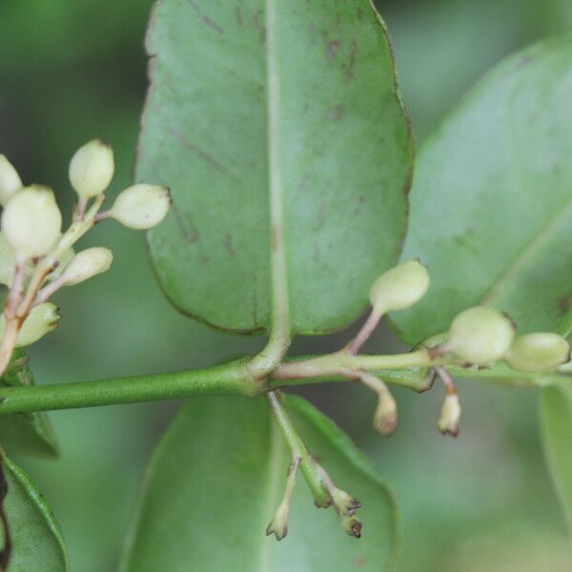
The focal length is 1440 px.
| the spot at pixel [310, 281] camera range | 0.187 m |
| the green leaf at pixel [246, 492] camera range | 0.197 m |
| the green stem at pixel [298, 450] camera range | 0.165 m |
